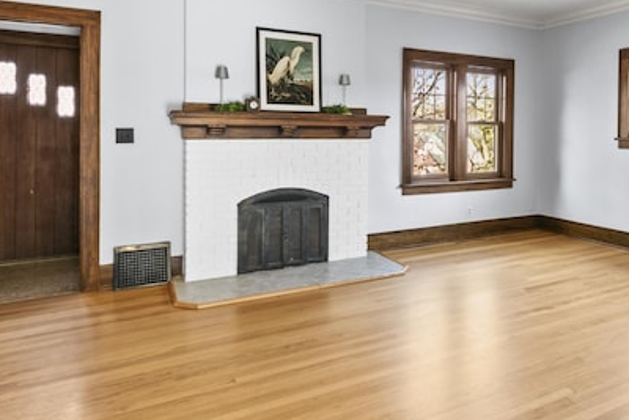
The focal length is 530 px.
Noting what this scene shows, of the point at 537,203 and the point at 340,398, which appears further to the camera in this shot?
the point at 537,203

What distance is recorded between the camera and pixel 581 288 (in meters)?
4.41

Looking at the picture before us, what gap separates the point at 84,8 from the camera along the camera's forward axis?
459cm

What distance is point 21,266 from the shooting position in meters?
5.80

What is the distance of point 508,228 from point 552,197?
2.50ft

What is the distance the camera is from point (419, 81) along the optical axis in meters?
6.25

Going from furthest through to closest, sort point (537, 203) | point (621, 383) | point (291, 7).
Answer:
1. point (537, 203)
2. point (291, 7)
3. point (621, 383)

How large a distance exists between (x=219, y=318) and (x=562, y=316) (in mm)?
2545

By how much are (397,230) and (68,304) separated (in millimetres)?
3445

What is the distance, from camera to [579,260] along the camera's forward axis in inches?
212

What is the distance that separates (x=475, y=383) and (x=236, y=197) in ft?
9.66

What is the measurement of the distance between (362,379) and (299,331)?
0.86 meters

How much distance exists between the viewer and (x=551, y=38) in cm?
676

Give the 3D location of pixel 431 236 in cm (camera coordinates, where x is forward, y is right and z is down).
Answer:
(642, 147, 33)

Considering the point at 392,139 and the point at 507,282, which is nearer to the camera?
the point at 507,282

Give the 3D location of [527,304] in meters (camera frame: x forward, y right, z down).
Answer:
(4.06, 1.71, 0.76)

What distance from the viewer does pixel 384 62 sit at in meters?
5.94

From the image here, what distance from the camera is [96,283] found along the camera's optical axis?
4820mm

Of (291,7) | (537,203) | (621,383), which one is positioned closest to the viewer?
(621,383)

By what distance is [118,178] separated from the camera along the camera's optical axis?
4825mm

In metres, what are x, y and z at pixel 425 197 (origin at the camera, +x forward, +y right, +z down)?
(6.35, 1.38, -0.16)

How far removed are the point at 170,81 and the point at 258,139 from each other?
0.93 m

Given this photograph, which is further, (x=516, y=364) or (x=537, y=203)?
(x=537, y=203)
